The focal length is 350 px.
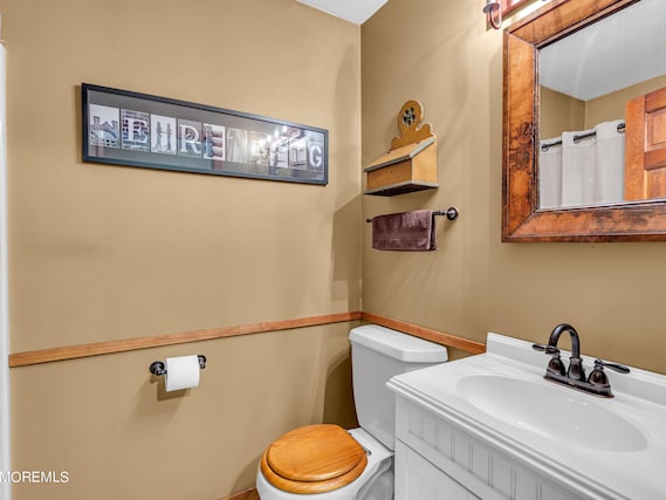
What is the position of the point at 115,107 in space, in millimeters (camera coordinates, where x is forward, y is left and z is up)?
(1333, 848, 556)

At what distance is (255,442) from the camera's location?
1661mm

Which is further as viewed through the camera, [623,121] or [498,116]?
[498,116]

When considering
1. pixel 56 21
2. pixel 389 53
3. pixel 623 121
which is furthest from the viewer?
pixel 389 53

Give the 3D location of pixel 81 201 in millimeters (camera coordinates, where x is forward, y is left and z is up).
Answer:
(1295, 954, 182)

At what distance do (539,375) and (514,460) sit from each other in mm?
441

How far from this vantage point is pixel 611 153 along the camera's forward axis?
0.98 meters

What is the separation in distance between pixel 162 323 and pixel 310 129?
116 cm

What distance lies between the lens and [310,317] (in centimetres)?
181

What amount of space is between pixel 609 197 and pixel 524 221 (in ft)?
0.77

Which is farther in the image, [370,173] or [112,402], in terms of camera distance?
[370,173]

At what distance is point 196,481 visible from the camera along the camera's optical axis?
1.52 meters

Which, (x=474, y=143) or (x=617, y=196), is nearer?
(x=617, y=196)

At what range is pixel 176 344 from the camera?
4.83 feet

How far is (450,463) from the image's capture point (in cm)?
88

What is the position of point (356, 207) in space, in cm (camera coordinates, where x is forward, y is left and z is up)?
(197, -13, 24)

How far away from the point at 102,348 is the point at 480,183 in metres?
1.59

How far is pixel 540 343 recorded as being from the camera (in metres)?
1.15

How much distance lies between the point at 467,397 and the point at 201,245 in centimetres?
118

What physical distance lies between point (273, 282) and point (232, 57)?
106cm

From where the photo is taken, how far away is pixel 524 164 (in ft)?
3.82

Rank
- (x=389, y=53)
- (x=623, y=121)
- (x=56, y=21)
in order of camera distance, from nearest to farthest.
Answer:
1. (x=623, y=121)
2. (x=56, y=21)
3. (x=389, y=53)

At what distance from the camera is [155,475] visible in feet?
4.70
